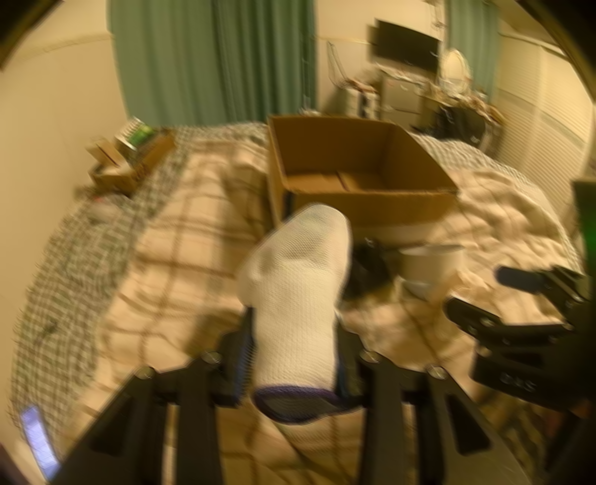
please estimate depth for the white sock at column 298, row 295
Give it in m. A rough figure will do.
0.09 m
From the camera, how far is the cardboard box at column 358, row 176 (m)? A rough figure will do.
0.38 m
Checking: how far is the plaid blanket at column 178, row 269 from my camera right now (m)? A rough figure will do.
0.22 m
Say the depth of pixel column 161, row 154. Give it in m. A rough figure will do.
0.46 m
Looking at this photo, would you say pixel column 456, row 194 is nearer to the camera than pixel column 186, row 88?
yes
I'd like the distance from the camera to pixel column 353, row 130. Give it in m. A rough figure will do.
0.32 m
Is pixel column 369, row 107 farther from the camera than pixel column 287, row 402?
yes
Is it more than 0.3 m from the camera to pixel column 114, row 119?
yes
